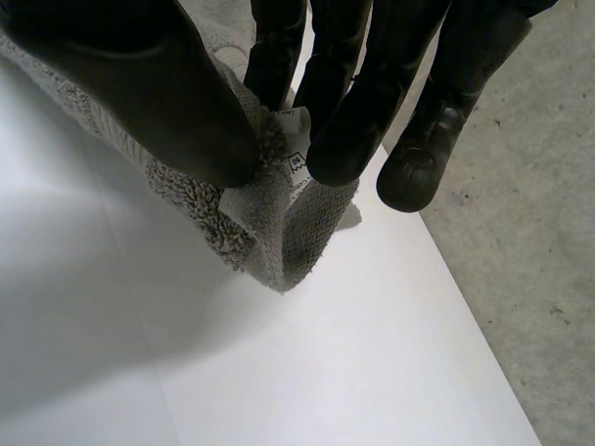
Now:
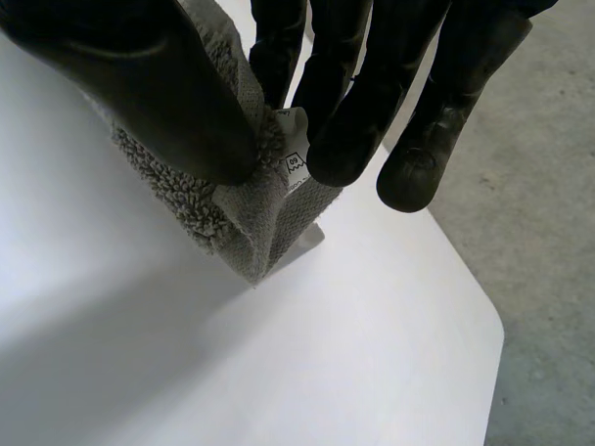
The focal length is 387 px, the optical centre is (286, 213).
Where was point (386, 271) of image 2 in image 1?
[452, 421]
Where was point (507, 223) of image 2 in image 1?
[583, 368]
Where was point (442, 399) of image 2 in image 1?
out of view
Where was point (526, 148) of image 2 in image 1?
out of view
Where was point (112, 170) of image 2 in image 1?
[142, 251]
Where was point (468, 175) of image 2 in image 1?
[537, 300]
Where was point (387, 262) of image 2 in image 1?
[452, 407]
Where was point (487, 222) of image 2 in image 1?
[556, 361]
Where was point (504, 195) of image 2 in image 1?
[582, 333]
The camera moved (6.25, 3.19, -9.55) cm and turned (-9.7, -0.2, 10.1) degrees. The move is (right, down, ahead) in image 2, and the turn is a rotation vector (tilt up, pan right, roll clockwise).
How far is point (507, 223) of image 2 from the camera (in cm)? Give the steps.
Match in image 1: (583, 368)
Lens distortion: small
Corrected for the turn = (583, 368) rotated by (9.7, 0.2, -10.1) degrees = (589, 245)
Disparity in x = 589 - 507 = 82 px
Pixels from centre = 589 - 286 = 303 px
Depth = (focal length × move right - pixels from centre × move ahead) / disparity = (387 × 6.25 - 303 × (-9.55)) / 82 = (2418.75 - (-2893.65)) / 82 = 5312.4 / 82 = 64.8 cm
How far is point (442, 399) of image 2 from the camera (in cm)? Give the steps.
Match in image 1: out of view, so can't triangulate
Estimated depth ≈ 43.7 cm
